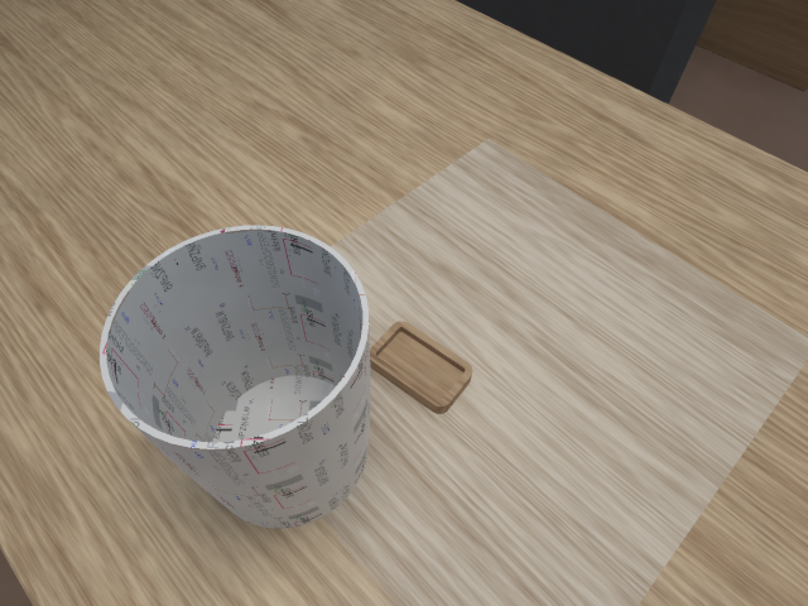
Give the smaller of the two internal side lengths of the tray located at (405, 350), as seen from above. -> 0.035 m
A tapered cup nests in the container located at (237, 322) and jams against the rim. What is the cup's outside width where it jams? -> 0.128 m
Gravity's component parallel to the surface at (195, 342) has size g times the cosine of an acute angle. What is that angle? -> 2°
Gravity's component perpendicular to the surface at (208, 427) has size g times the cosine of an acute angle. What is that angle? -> 87°
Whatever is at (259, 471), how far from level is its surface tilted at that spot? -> 89°
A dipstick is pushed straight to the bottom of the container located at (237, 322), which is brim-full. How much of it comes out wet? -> 0.169 m
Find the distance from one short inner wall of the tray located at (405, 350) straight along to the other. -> 0.067 m
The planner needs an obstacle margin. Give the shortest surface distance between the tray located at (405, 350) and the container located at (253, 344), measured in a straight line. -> 0.028 m
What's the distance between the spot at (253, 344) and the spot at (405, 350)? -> 0.127 m
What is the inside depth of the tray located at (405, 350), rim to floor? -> 0.008 m
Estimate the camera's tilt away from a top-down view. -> 35°
